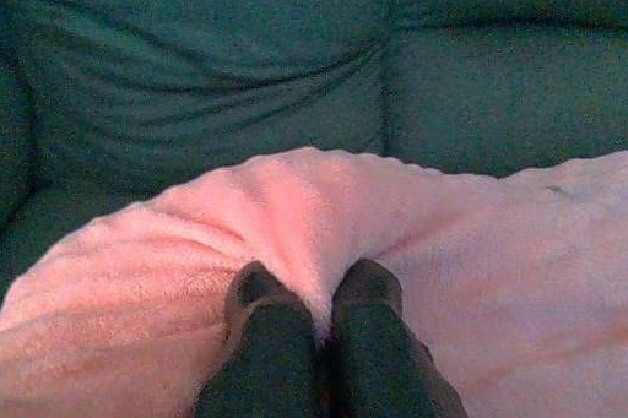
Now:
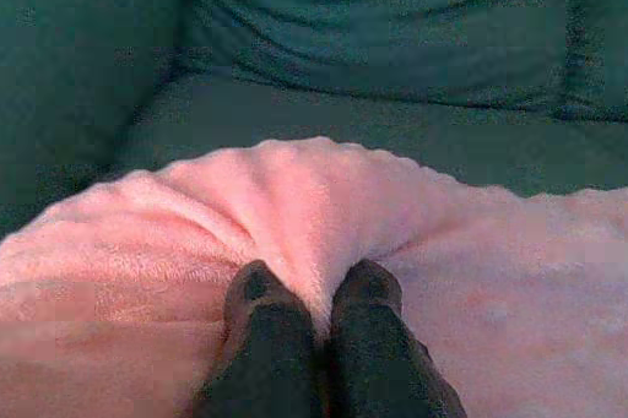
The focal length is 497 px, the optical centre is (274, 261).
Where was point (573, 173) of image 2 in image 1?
hidden
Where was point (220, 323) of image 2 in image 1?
moved
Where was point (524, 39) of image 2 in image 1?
[347, 127]
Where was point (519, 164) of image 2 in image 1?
hidden
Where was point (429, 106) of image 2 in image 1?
hidden
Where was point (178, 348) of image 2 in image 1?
moved
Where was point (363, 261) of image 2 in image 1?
on the gripper
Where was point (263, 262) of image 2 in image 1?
moved
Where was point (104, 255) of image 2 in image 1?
moved
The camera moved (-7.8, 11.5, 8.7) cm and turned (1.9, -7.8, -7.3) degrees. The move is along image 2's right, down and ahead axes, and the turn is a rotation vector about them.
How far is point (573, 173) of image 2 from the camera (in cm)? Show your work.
Match in image 1: hidden, so can't triangulate
Estimated depth ~ 47.4 cm
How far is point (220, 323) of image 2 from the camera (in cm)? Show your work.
Match in image 1: it moved, so can't triangulate
Estimated depth ~ 9.7 cm
